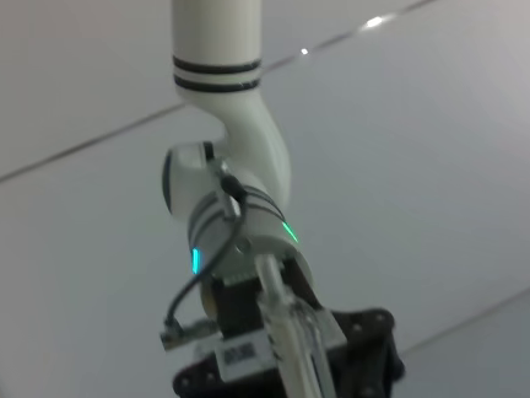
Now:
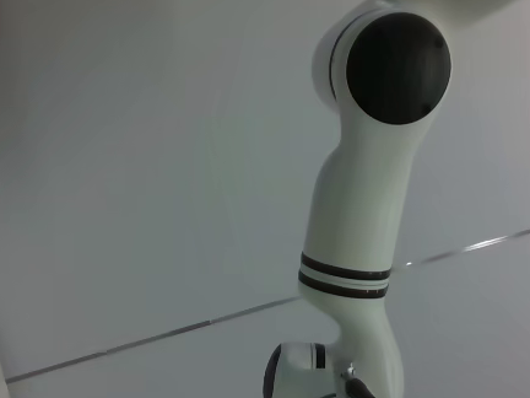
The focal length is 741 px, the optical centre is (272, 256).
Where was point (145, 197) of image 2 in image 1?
[9, 5]
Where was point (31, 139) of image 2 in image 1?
out of view
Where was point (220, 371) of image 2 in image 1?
[124, 185]
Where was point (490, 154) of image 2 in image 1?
out of view
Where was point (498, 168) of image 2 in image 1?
out of view
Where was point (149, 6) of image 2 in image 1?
out of view
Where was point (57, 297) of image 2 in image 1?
out of view
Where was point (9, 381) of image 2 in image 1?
out of view
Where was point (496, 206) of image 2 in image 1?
out of view
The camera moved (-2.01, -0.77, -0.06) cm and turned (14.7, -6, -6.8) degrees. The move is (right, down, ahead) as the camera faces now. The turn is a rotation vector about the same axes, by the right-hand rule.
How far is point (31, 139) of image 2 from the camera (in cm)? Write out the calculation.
Match in image 1: out of view, so can't triangulate
Depth by eye ≈ 71.8 cm
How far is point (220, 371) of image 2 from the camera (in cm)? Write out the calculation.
Match in image 1: (124, 185)
Lens distortion: small
Without the rotation = (124, 185) rotated by (-14.7, 6, 6.8) degrees = (201, 363)
Shift in x = 201 - 220 = -19 px
Pixels from centre = 201 - 272 = -71 px
Depth = (focal length × move right - pixels from centre × move ahead) / shift = (741 × (-2.01) - (-71) × (-0.06)) / (-19) = (-1489.41 - 4.26) / (-19) = -1493.67 / (-19) = 78.6 cm
